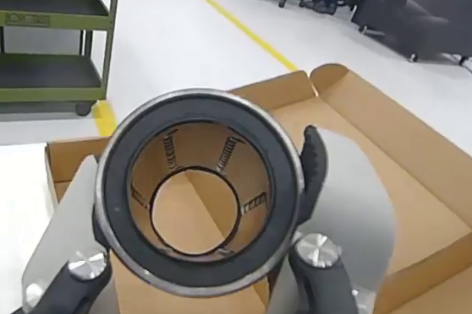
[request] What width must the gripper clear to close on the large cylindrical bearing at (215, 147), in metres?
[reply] 0.049 metres
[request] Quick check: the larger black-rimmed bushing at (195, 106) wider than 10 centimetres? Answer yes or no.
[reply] No
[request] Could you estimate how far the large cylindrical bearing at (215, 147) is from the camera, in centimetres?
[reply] 11.0 centimetres
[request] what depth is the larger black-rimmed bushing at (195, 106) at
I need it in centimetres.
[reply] 9.9 centimetres
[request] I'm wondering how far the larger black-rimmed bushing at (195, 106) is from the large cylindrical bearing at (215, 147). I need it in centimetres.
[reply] 1.6 centimetres
